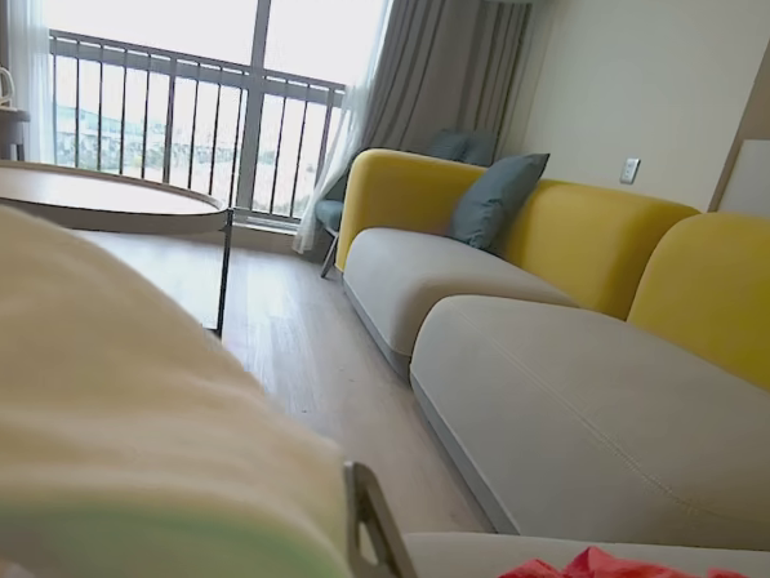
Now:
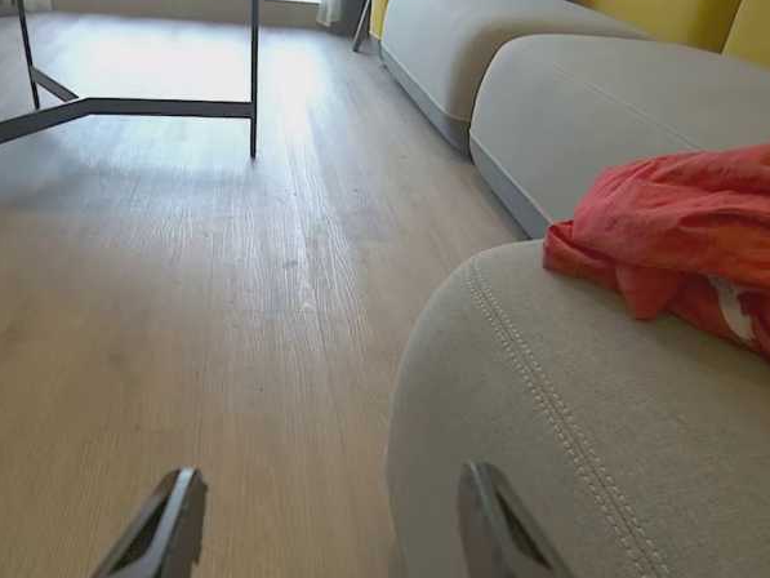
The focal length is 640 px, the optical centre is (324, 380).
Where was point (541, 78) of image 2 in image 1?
[468, 337]
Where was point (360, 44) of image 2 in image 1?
[327, 272]
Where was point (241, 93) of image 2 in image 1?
[208, 319]
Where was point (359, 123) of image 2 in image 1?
[316, 348]
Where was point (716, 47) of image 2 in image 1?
[622, 315]
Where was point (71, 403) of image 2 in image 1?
out of view
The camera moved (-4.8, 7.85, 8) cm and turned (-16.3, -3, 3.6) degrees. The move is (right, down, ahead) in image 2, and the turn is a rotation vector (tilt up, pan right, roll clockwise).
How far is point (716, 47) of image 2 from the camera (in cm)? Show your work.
Match in image 1: (622, 315)
Lens distortion: small
Corrected for the turn = (622, 315) rotated by (16.3, 3, -3.6) degrees = (679, 93)
Disparity in y = 93 - 47 = 46 px
Pixels from centre = 93 - 380 = -287 px
Depth = (focal length * move down - pixels from centre * move ahead) / disparity = (640 * 7.85 - (-287) * 8) / 46 = (5024 - (-2296)) / 46 = 7320 / 46 = 159.1 cm
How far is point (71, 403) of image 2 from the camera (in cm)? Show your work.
Match in image 1: out of view, so can't triangulate
Estimated depth ~ 83.4 cm
